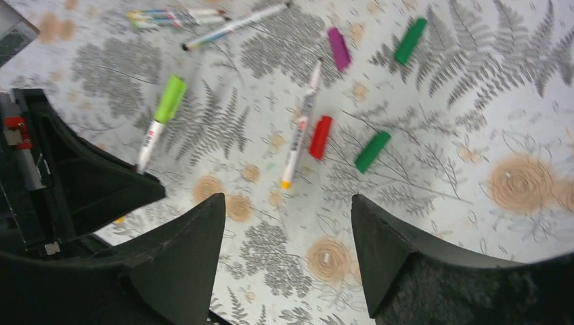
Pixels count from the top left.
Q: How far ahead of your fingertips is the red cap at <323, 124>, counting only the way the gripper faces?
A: Approximately 4.9 inches.
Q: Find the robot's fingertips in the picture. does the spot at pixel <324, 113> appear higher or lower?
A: The spot at pixel <324, 113> is higher in the picture.
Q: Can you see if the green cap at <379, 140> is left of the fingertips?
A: no
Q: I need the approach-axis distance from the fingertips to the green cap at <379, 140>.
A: Close to 4.0 inches.
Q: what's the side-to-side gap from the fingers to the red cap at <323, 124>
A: Maybe 1.3 inches right.
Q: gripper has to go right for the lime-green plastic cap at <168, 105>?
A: no
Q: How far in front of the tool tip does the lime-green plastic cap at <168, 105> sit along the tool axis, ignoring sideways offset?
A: Estimated 5.4 inches.
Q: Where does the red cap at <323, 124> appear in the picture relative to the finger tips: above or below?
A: In the picture, the red cap at <323, 124> is above the finger tips.
